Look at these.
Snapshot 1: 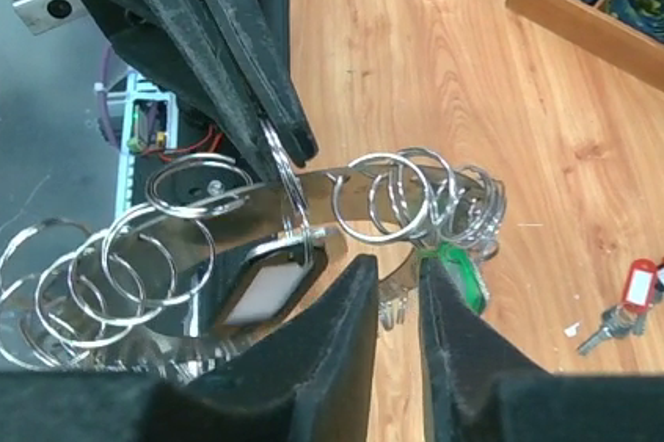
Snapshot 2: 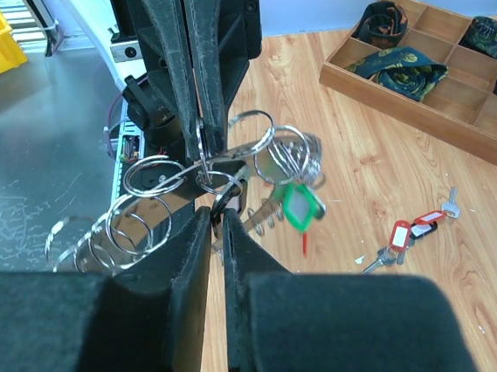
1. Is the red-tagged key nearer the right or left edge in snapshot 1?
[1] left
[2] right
[2] right
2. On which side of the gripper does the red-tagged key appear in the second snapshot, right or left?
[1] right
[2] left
[1] right
